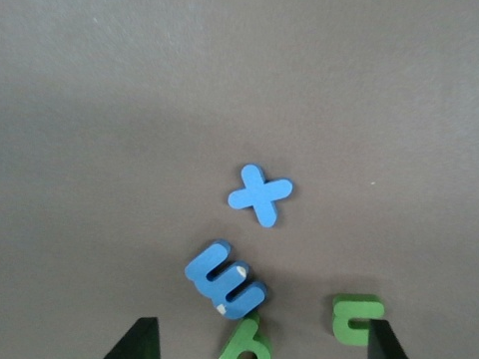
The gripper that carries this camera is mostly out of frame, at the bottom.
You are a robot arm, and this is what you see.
L/R offset from the jaws to the green blocky letter @ (245, 357): 11 mm to the left
